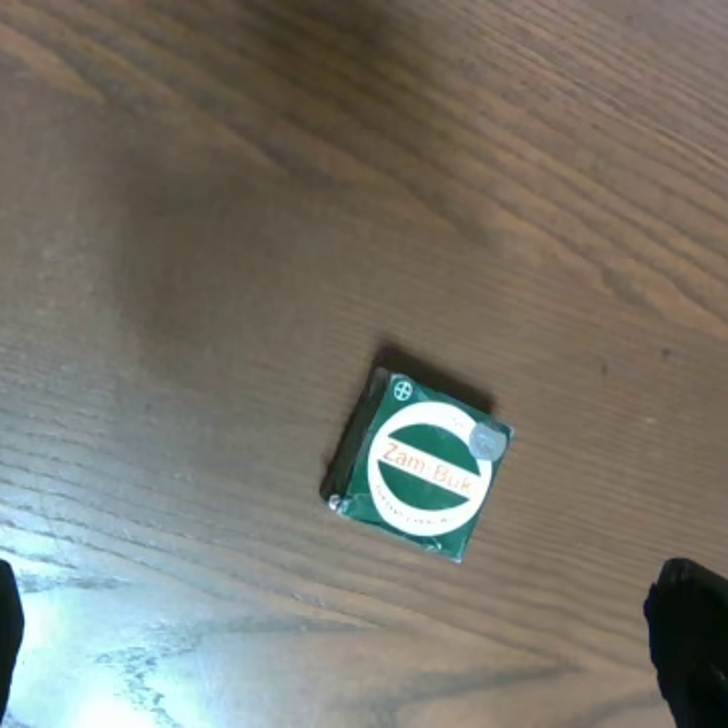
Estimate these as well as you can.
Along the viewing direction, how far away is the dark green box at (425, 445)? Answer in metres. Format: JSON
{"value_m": 0.269}
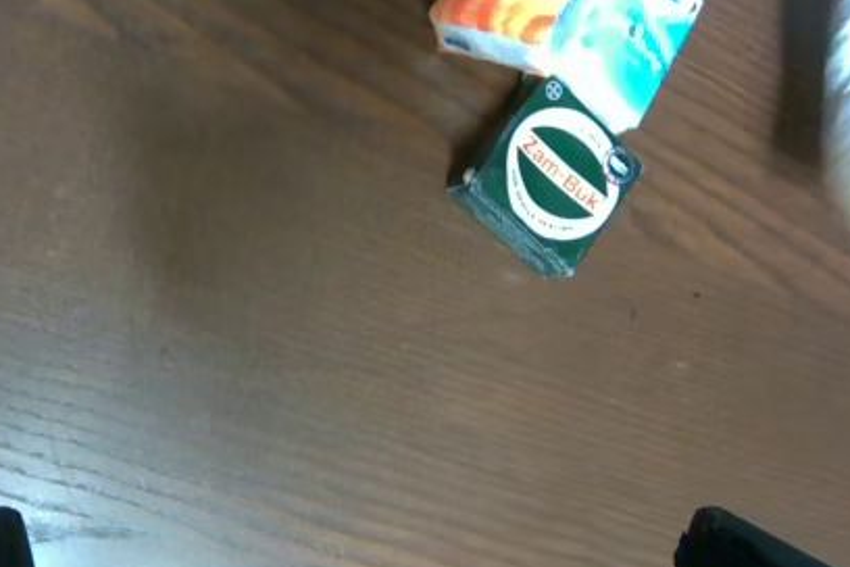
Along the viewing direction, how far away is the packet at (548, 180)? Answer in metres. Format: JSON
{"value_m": 0.285}
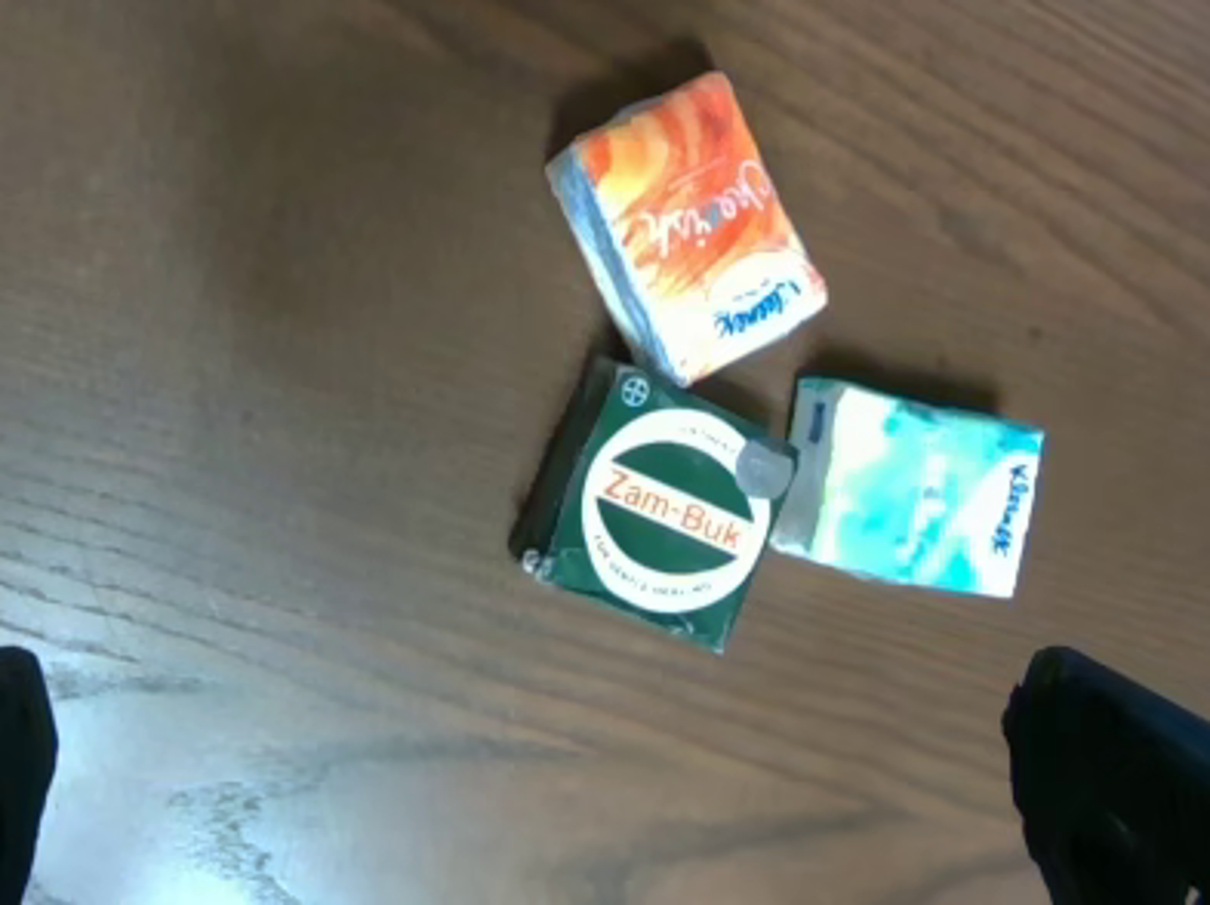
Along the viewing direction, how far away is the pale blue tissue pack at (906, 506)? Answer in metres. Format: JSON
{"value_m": 0.288}
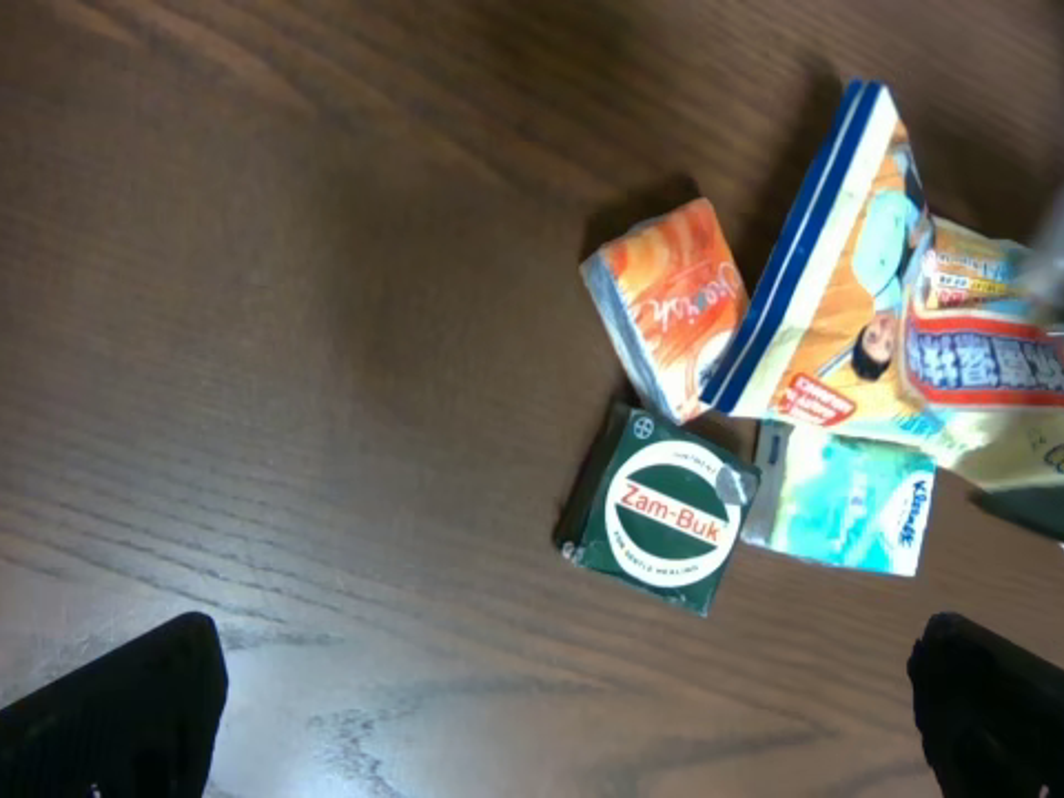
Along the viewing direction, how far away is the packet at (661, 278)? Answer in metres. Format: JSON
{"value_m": 0.265}
